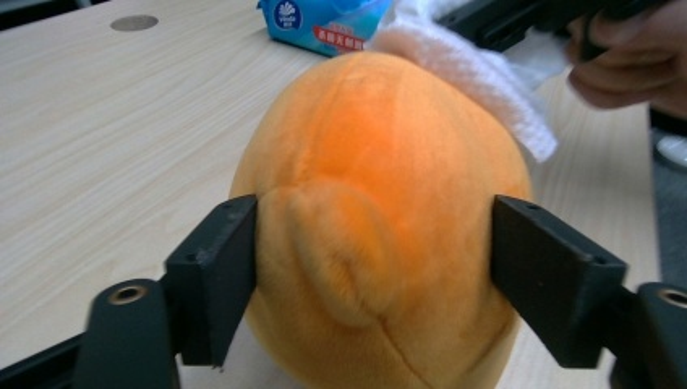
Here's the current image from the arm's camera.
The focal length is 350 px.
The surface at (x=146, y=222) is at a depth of 20 centimetres.
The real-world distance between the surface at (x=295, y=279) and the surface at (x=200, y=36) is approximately 38 centimetres.
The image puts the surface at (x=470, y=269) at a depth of 9 centimetres.
